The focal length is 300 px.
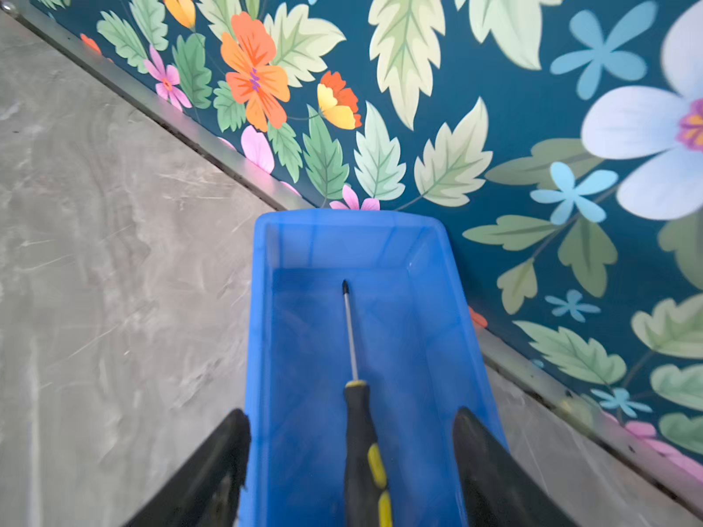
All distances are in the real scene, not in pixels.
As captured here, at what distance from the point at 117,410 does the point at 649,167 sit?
0.311 metres

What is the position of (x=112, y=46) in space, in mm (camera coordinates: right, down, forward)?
(-254, -216, 299)

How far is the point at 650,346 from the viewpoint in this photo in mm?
201

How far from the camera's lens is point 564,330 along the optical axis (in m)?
0.231

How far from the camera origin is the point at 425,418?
8.29 inches

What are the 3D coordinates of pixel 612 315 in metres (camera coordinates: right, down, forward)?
(0.172, 0.032, 0.202)

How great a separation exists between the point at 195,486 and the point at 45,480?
0.580 ft

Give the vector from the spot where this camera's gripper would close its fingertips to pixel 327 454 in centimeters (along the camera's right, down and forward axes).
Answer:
(-1.1, 6.3, 8.9)

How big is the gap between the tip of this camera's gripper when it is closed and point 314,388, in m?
0.114

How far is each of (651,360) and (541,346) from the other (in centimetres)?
6.4

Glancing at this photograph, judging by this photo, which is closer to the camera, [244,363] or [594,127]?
[594,127]

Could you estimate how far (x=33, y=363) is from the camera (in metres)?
0.178

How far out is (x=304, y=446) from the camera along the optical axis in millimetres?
185

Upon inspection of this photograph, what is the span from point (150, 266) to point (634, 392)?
0.379 meters

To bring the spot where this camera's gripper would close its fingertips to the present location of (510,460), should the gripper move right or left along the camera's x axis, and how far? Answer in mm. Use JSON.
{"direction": "right", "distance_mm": 43}

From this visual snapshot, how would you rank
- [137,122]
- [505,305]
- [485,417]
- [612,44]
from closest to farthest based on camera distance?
1. [612,44]
2. [485,417]
3. [505,305]
4. [137,122]

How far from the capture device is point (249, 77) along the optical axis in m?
0.231

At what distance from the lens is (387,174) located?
223 mm

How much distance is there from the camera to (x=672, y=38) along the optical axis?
4.44 inches

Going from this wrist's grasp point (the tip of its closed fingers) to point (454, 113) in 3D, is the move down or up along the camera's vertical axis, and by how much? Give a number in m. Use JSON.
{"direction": "up", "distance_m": 0.128}

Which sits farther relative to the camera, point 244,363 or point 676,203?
point 244,363

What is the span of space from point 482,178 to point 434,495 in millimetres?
187

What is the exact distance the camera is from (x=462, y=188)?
0.199 metres

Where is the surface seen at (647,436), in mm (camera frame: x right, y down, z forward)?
(244, 134, 257)

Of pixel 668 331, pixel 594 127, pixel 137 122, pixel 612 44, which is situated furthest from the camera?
pixel 137 122

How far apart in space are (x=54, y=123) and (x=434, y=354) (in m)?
0.383
